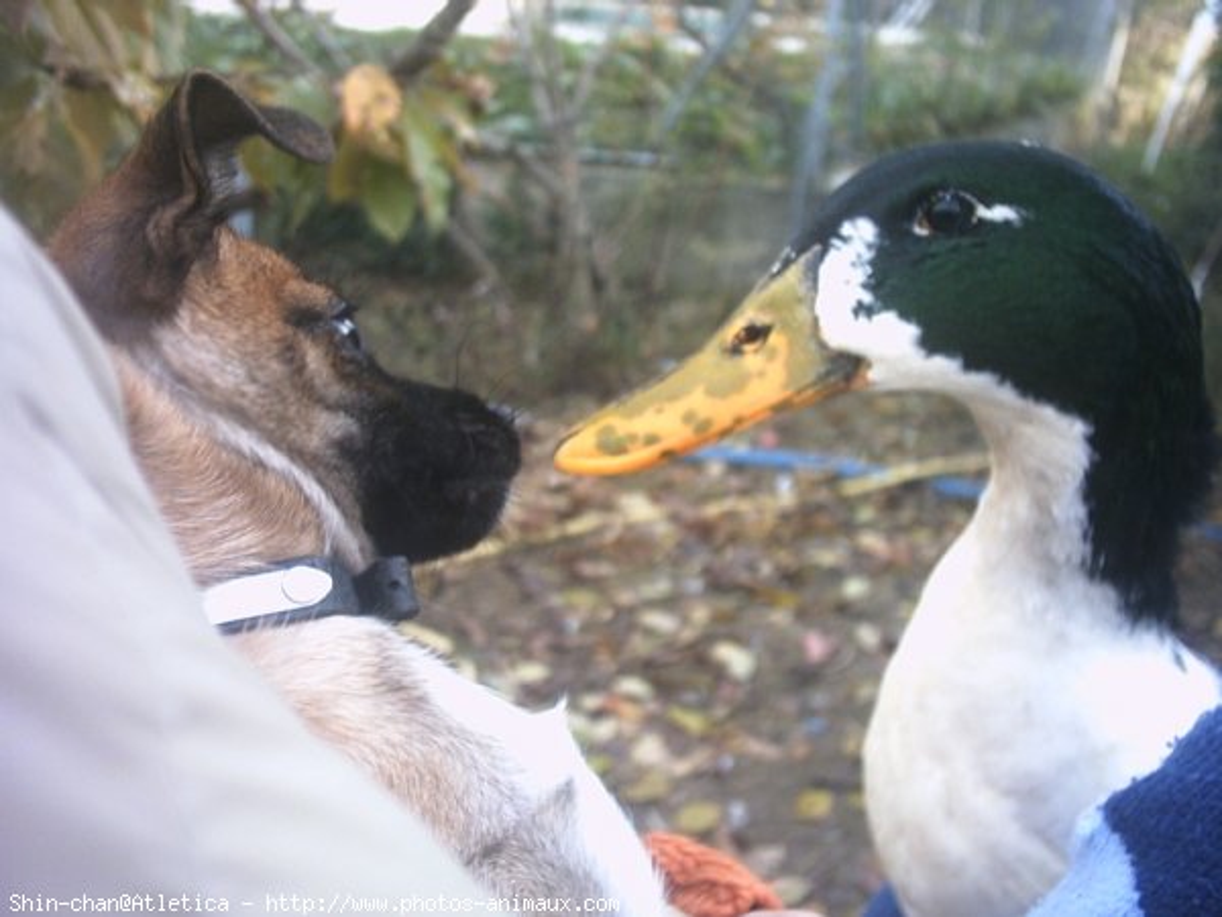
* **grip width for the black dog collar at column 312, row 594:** 14 mm.
